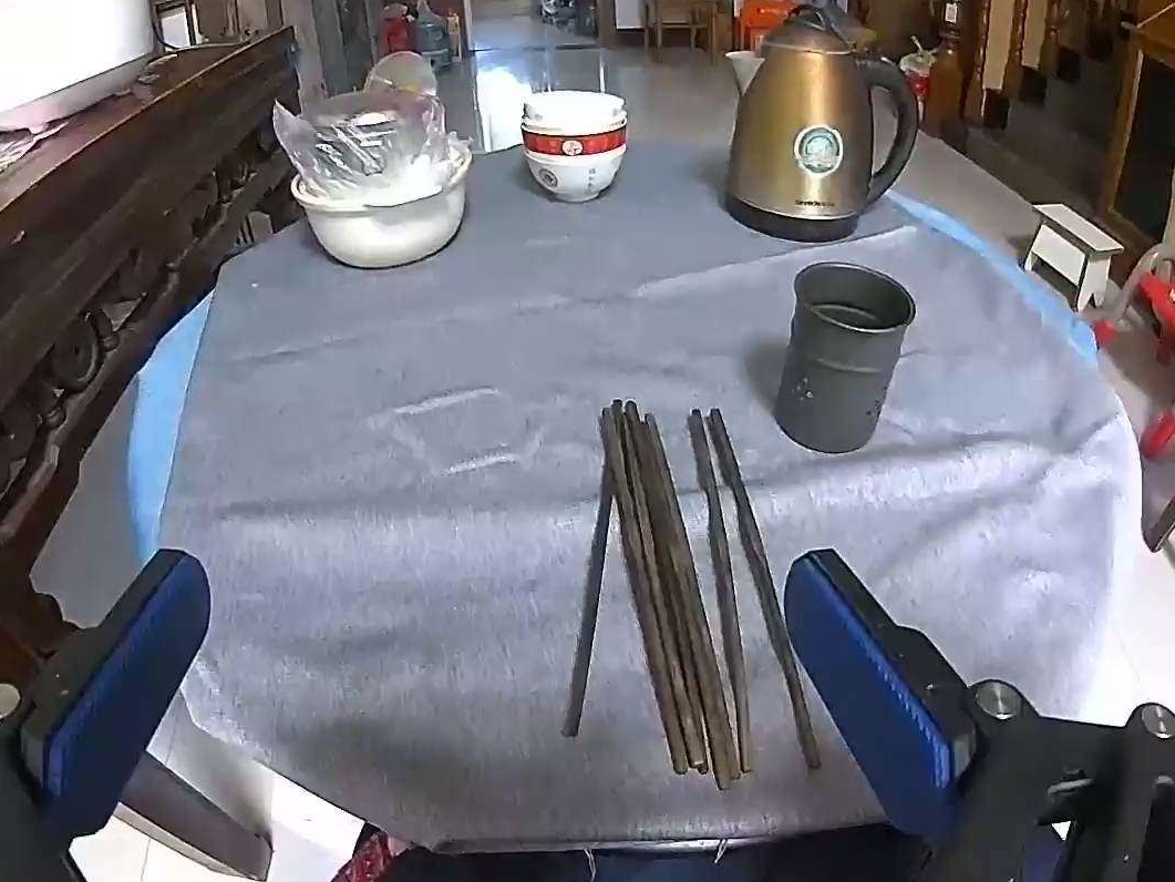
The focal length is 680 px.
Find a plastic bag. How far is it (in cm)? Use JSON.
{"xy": [368, 147], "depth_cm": 58.5}
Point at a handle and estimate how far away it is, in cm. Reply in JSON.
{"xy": [884, 78], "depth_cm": 58.2}
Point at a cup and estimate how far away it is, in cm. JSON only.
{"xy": [835, 372], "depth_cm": 37.4}
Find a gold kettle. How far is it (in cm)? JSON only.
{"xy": [804, 127], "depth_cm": 58.6}
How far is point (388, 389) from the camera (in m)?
0.506
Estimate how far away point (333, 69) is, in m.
2.719
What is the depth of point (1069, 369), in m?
0.422
